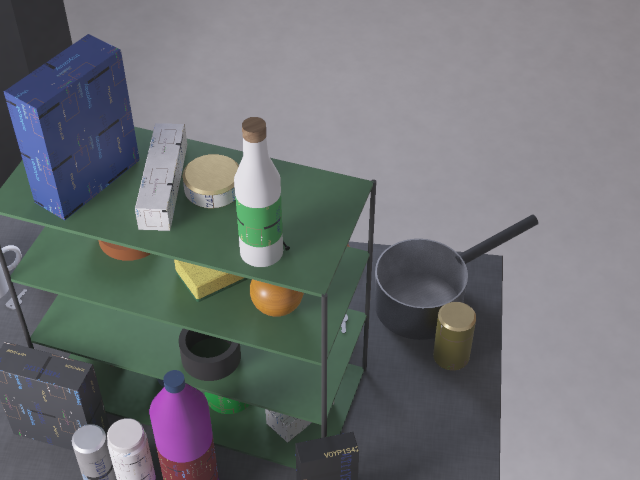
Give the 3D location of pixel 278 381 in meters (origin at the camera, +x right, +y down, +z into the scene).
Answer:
(-0.067, 0.227, 1.705)

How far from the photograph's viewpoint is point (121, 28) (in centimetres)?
402.9

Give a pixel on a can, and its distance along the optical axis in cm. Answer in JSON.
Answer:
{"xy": [210, 181], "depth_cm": 152.3}

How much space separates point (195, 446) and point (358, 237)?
175.5cm

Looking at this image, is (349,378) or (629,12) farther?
(629,12)

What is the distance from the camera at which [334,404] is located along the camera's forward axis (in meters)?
1.861

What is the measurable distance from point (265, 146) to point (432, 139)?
7.635ft

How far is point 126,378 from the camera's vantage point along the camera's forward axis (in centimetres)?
189.9

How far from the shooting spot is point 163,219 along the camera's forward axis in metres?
1.488

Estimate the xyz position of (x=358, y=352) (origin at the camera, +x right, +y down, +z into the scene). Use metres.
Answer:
(0.070, 0.206, 1.945)

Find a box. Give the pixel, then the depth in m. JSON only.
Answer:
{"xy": [74, 125], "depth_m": 1.443}

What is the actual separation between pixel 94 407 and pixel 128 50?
2431 millimetres

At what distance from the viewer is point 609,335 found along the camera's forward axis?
9.939 ft

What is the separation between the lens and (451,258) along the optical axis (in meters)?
2.003

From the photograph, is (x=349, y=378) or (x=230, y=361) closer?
(x=230, y=361)

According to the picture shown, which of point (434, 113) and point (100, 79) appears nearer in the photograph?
point (100, 79)

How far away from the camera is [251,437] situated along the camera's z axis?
1815 millimetres

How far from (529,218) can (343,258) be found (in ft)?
1.610

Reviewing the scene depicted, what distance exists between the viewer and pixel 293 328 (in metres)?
1.582
